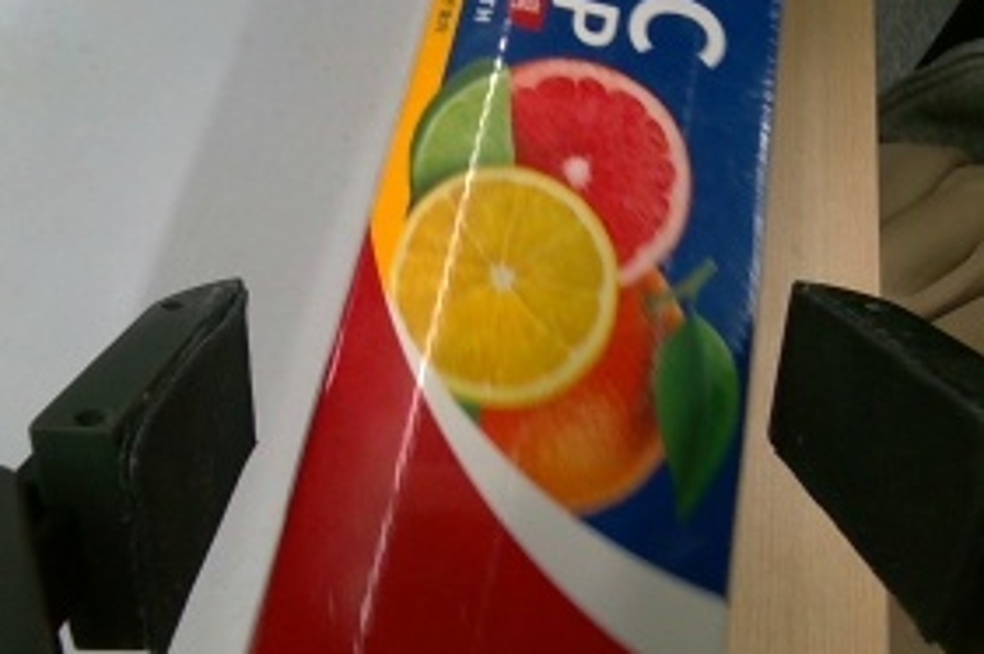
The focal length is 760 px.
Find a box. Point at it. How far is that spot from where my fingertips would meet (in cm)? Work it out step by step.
Where the fingertips would meet: pixel (505, 332), depth ≈ 11.2 cm
Box: pixel (495, 599), depth ≈ 8.6 cm
Ahead = object depth − fingertip depth = 8.6 − 11.2 = -2.6 cm
Right of the fingertips ≈ -0.3 cm
Down from the fingertips ≈ 3.0 cm
Total distance = √(ahead² + right² + down²) = √((-2.6)² + (-0.3)² + 3.0²) = 4.0 cm
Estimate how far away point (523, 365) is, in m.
0.09
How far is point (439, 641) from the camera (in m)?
0.09
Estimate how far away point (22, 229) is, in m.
0.21
